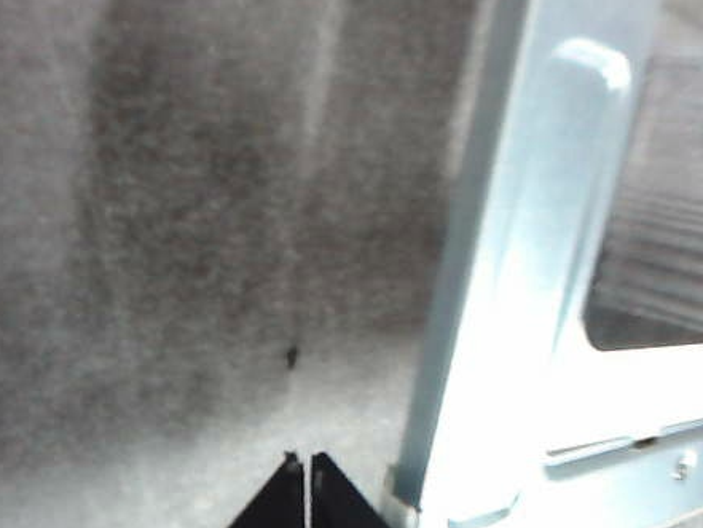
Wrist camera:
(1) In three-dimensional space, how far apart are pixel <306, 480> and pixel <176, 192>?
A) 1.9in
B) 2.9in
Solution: A
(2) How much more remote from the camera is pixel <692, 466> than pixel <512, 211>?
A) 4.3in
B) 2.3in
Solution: B
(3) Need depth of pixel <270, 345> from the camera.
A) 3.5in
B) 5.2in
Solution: B
